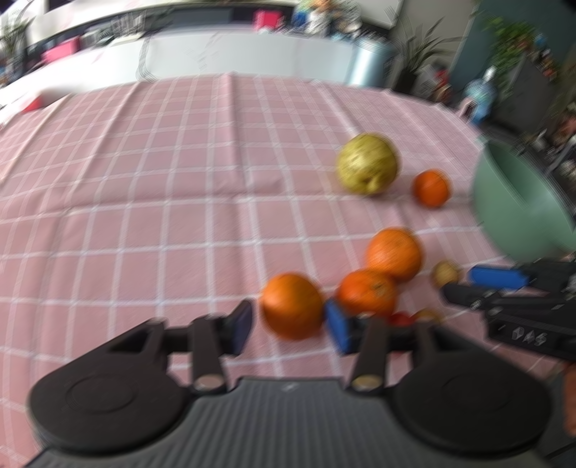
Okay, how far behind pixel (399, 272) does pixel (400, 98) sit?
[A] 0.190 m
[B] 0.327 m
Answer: B
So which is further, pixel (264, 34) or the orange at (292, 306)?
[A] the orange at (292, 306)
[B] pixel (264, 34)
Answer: B
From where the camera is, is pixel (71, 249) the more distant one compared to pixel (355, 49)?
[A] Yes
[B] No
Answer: B
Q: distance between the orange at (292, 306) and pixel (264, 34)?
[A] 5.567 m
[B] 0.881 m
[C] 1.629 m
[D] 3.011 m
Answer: C
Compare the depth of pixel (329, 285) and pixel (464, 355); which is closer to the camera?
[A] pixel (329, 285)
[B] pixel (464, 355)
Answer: B
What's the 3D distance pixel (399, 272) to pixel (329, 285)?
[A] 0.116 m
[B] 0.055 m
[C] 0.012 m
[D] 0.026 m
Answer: B
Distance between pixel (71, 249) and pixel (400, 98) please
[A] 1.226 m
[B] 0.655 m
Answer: B
